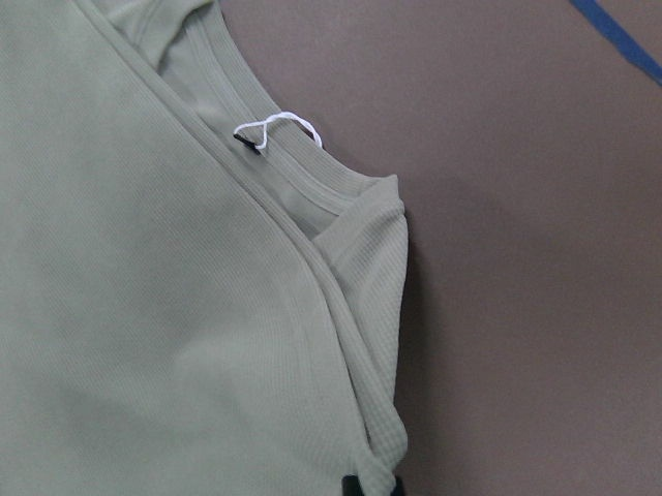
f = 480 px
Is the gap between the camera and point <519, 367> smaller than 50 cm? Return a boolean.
true
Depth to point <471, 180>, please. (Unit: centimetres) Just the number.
26.4
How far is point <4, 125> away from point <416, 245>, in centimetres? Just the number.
28.3
